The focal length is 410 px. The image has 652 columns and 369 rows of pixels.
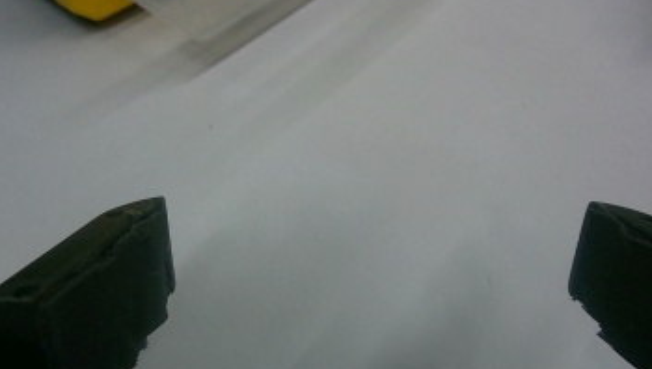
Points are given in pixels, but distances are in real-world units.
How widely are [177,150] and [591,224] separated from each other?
0.168 meters

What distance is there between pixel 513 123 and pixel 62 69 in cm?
24.0

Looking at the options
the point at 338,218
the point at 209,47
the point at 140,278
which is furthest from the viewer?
the point at 209,47

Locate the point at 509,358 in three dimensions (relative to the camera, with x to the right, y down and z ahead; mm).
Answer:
(64, 61, 137)

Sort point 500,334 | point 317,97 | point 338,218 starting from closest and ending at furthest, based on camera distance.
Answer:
1. point 500,334
2. point 338,218
3. point 317,97

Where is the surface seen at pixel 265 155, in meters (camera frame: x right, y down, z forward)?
(-0.028, -0.013, 0.190)

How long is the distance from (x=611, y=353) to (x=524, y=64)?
0.157 metres

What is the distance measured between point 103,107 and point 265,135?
86 millimetres

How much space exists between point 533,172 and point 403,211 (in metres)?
0.066

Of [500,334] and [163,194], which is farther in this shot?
[163,194]

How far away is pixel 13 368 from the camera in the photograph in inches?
2.20

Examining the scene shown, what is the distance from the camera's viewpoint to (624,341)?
72mm

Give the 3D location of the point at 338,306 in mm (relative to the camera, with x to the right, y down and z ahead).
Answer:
(5, 45, 148)

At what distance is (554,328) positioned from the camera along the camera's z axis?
143 millimetres

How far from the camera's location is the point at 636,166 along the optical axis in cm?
18.6

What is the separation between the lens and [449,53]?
0.233 meters

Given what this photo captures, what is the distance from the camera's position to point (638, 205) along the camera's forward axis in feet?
0.570

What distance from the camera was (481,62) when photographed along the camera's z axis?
229mm

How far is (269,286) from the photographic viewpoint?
0.153 metres

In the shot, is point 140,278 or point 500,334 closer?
point 140,278

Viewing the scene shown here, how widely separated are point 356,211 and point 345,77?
0.279 feet

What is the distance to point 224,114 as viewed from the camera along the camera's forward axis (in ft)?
0.672

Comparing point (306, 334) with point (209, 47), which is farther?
point (209, 47)
